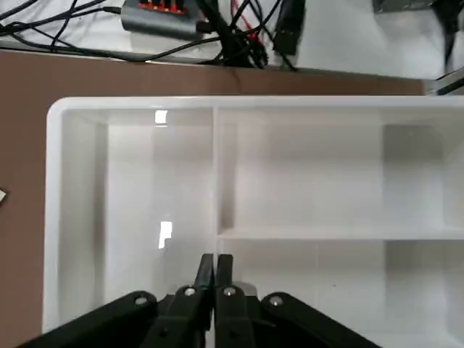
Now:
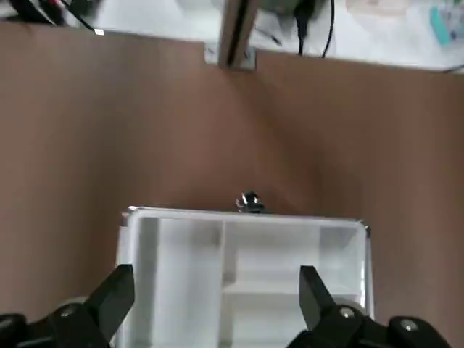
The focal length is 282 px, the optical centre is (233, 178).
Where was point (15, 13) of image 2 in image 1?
[220, 49]
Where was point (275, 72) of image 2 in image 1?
out of view
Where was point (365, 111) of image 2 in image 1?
out of view
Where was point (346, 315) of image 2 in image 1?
on the gripper
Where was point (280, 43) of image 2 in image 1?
out of view
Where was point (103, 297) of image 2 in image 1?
on the gripper
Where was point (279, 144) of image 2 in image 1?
out of view
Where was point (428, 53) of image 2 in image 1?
out of view
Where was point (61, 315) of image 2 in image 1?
on the gripper
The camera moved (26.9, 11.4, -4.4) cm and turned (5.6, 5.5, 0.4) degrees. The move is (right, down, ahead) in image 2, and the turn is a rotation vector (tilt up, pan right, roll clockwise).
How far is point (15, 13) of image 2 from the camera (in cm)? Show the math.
Match in image 1: (220, 49)
Lens distortion: small
With the camera's turn undone = (220, 49) rotated by (-5.6, -5.5, -0.4) degrees = (193, 80)
Parallax in x = 193 - 15 = 178 px
Pixels from centre = 193 - 233 = -40 px
Depth = (focal length * move right - pixels from centre * move ahead) / parallax = (282 * 26.9 - (-40) * (-4.4)) / 178 = (7585.8 - 176) / 178 = 7409.8 / 178 = 41.6 cm
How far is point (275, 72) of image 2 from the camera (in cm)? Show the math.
Match in image 1: out of view, so can't triangulate
Estimated depth ~ 46.0 cm
